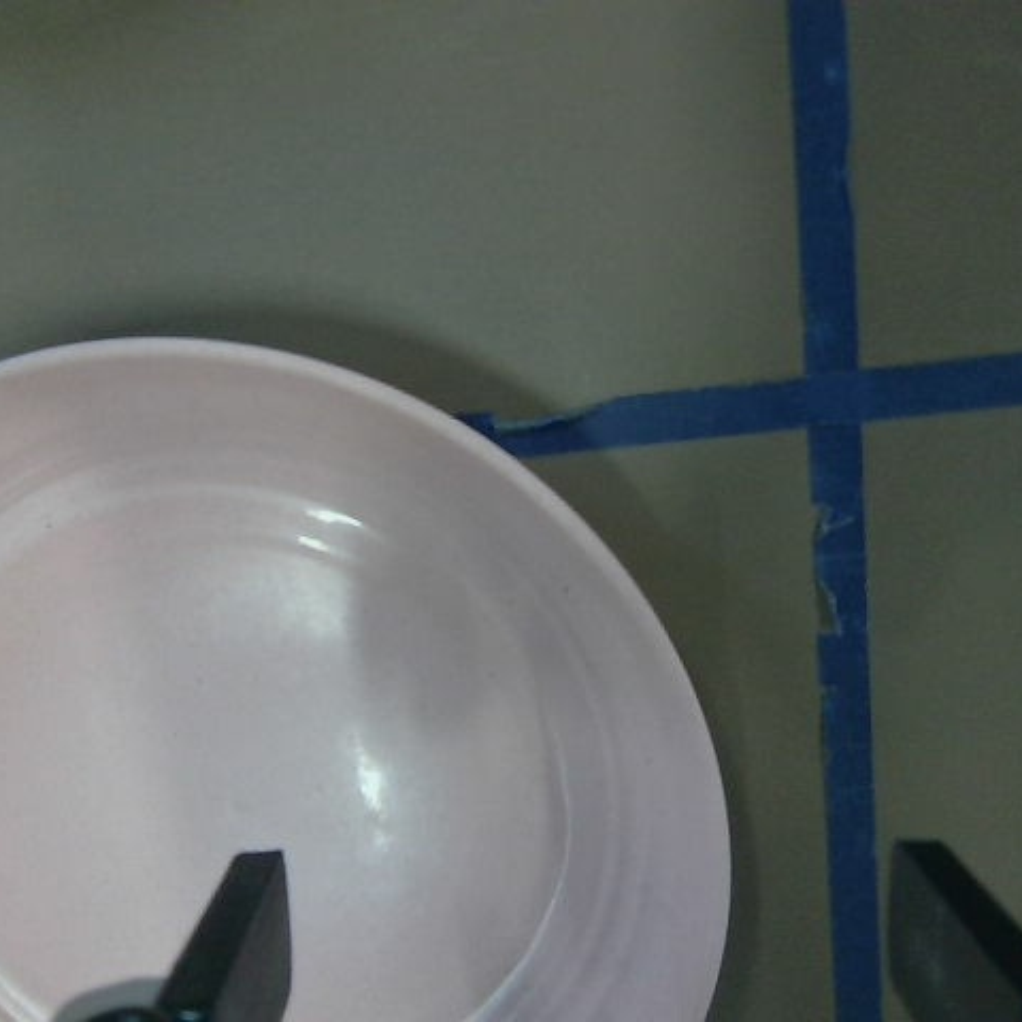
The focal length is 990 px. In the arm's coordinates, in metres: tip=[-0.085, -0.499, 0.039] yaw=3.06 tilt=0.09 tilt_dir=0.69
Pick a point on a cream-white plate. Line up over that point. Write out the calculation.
Cream-white plate: pixel (175, 605)
Spot straight below the gripper: (582, 749)
Gap right in the picture ~ -0.084 m
Gap up in the picture ~ 0.032 m
Picture right, in the arm's axes = (cos(yaw), sin(yaw)) = (cos(3.06), sin(3.06)) = (-0.997, 0.082)
Picture up, in the arm's axes = (-sin(yaw), cos(yaw)) = (-0.082, -0.997)
Move = gap right * picture right + gap up * picture up = -0.084 * (-0.997, 0.082) + 0.032 * (-0.082, -0.997) = (0.081, -0.039) m
New position = tip + move = (-0.085, -0.499) + (0.081, -0.039) = (-0.004, -0.538) m
Distance to move = sqrt(0.081**2 + (-0.039)**2) = 0.090 m
Lined up before moving (within 0.02 m)? 0.090 >= 0.02, so no
